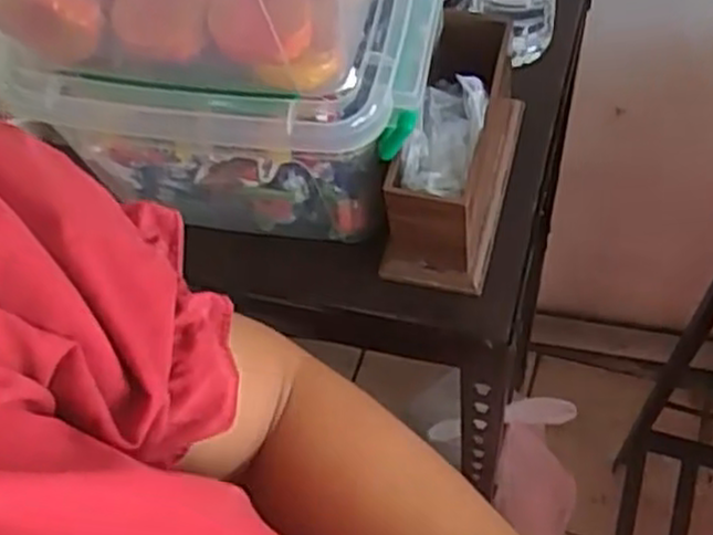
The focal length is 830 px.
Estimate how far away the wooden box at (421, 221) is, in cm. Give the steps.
Opposite edges: (485, 17), (421, 287)
True size ≈ 16.6 cm
Size in pixels = √((485 - 421)² + (287 - 17)²) = 277 px
Distance = focal length · true size / size in pixels = 830 · 16.6 / 277 = 49.7 cm
